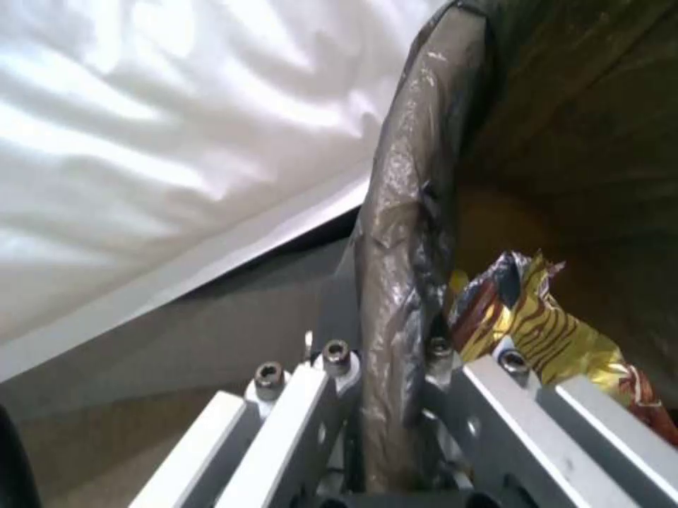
Query: What depth does the camera see the spot at pixel [162, 263] at in centimeters? Return JSON.
Result: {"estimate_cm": 34.9}
Query: The spot at pixel [443, 85] or the spot at pixel [217, 294], which one's closer? Return JSON.
Result: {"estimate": "spot at pixel [443, 85]"}
Query: Does the gap between the lens and the spot at pixel [426, 392] exceed 20 centimeters? Return JSON.
Result: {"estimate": false}
Query: Is the separation between the spot at pixel [501, 20] and the camera under 5 centimeters? Return JSON.
Result: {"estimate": false}
